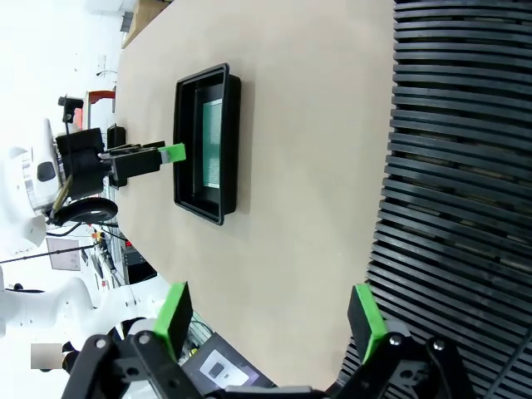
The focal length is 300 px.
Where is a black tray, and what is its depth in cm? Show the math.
Pixel: (208, 95)
Opposite edges: (203, 217), (208, 69)
Size in the image = √((208 - 203)² + (217 - 69)²) = 148 px
True size ≈ 19.1 cm
Depth = focal length × true size / size in the image = 300 × 19.1 / 148 = 38.7 cm
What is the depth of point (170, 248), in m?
0.571
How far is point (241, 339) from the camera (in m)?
0.410
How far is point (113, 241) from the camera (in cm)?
177.8
